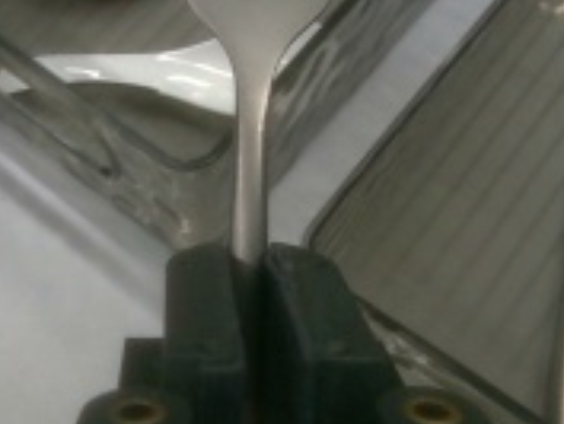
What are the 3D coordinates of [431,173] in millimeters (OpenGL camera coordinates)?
(55, 14, -275)

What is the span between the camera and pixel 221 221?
231 millimetres

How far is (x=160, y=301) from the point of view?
0.245 meters

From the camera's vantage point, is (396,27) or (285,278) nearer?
(285,278)

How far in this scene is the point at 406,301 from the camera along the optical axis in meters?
0.252

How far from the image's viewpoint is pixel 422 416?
0.070 m

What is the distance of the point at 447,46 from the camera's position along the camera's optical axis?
300mm

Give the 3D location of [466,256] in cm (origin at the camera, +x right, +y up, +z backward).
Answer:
(6.5, -1.7, -26.1)

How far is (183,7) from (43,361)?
0.159 m

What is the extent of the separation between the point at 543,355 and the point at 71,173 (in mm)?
180

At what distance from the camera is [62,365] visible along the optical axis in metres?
0.232

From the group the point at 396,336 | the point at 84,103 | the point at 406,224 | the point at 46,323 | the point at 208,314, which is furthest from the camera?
the point at 406,224

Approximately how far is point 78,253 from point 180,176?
0.262 feet

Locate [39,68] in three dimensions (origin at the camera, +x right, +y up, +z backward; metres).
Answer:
(-0.069, 0.041, -0.192)

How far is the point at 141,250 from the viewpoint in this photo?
0.827ft

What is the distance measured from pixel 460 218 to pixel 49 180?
0.156 meters

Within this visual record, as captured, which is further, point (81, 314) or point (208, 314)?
point (81, 314)

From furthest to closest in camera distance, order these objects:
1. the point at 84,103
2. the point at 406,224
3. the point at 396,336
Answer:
the point at 406,224 > the point at 84,103 > the point at 396,336

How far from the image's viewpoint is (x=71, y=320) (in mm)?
239

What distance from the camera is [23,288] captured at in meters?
0.242

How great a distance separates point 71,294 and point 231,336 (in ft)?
0.606

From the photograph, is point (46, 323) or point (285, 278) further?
point (46, 323)

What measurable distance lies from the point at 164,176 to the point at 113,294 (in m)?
0.066
